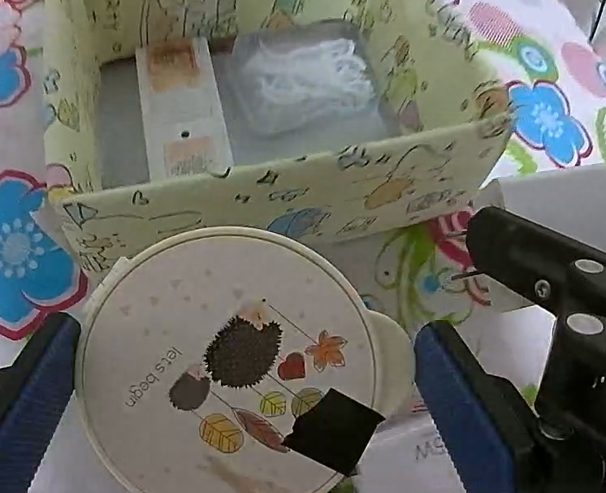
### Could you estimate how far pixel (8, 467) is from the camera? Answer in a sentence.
The estimated depth of pixel (8, 467) from the camera is 7.0 cm.

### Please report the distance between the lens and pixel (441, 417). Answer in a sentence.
The camera is separated from pixel (441, 417) by 10.2 cm.

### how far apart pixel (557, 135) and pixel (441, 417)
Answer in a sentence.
The actual distance between pixel (557, 135) and pixel (441, 417) is close to 31.4 cm.

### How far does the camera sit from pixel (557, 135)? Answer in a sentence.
From where the picture was taken, pixel (557, 135) is about 34.1 cm away.

